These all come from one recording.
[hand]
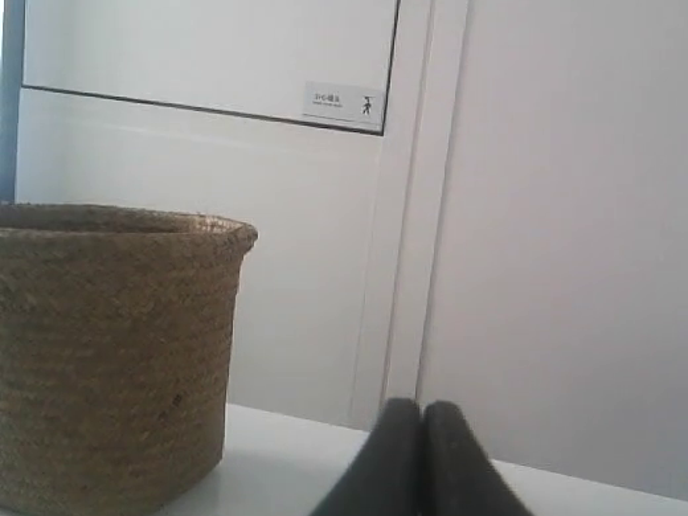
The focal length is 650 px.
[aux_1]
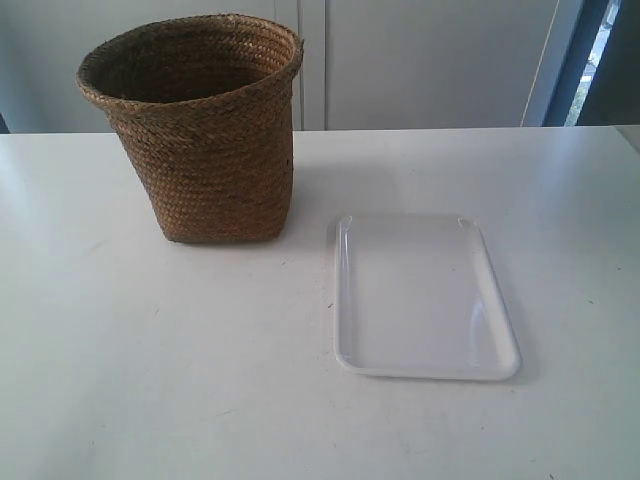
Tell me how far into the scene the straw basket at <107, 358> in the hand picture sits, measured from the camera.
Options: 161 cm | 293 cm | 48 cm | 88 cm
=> 48 cm
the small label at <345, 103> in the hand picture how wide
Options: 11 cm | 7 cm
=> 7 cm
